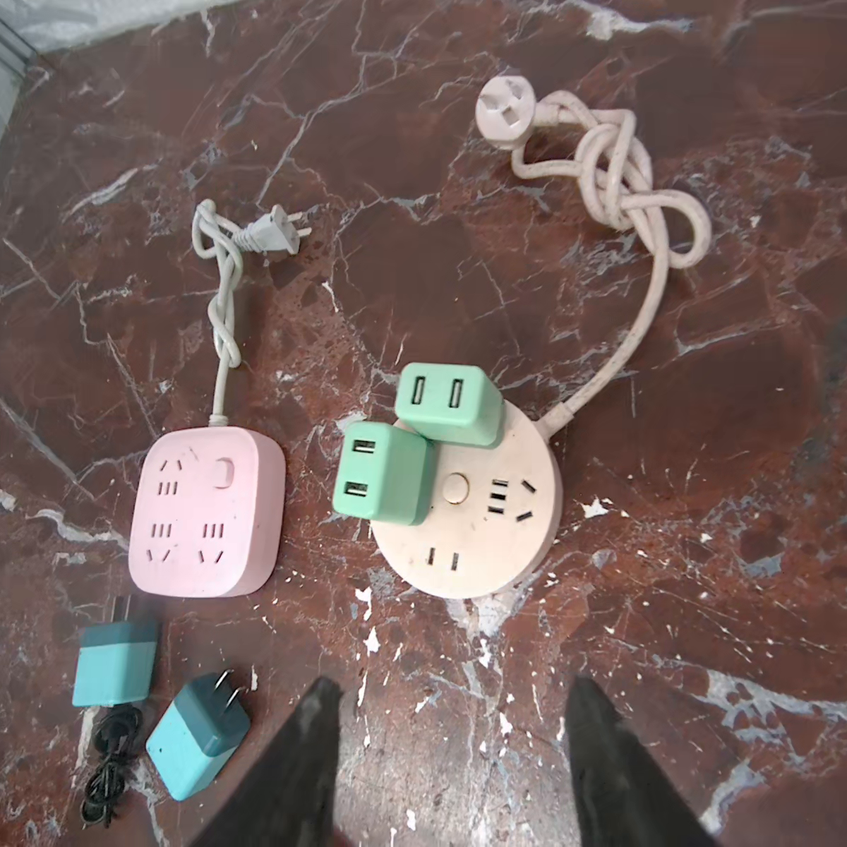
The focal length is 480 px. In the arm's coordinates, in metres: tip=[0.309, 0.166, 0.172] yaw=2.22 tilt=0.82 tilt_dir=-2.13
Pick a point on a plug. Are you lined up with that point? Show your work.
Plug: at (447, 404)
Spot straight below the gripper: (557, 622)
Gap right in the image ≈ -0.030 m
Gap up in the image ≈ 0.089 m
Image right, in the arm's axes = (cos(yaw), sin(yaw)) = (cos(2.22), sin(2.22)) = (-0.605, 0.797)
Image up, in the arm's axes = (-sin(yaw), cos(yaw)) = (-0.797, -0.605)
Move = gap right × image right + gap up × image up = -0.030 × (-0.605, 0.797) + 0.089 × (-0.797, -0.605) = (-0.053, -0.078) m
Goal = tip + move = (0.309, 0.166) + (-0.053, -0.078) = (0.256, 0.088) m
Distance to move = √((-0.053)² + (-0.078)²) = 0.094 m
Lined up (within 0.02 m)? 0.094 ≥ 0.02, so no
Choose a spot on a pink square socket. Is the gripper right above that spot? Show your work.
Pink square socket: at (212, 481)
Spot straight below the gripper: (557, 622)
Gap right in the image ≈ -0.199 m
Gap up in the image ≈ 0.077 m
Image right, in the arm's axes = (cos(yaw), sin(yaw)) = (cos(2.22), sin(2.22)) = (-0.605, 0.797)
Image up, in the arm's axes = (-sin(yaw), cos(yaw)) = (-0.797, -0.605)
Move = gap right × image right + gap up × image up = -0.199 × (-0.605, 0.797) + 0.077 × (-0.797, -0.605) = (0.059, -0.205) m
Goal = tip + move = (0.309, 0.166) + (0.059, -0.205) = (0.368, -0.039) m
Distance to move = √(0.059² + (-0.205)²) = 0.213 m
Lined up (within 0.02 m)? 0.213 ≥ 0.02, so no
